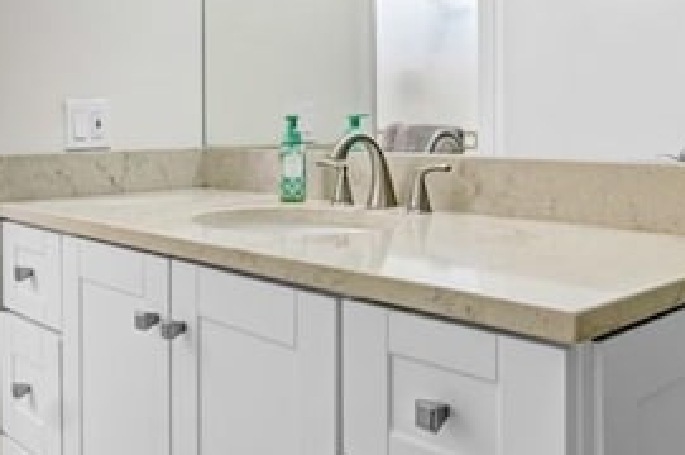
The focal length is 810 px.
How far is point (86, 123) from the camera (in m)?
1.964
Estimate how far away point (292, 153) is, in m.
1.902
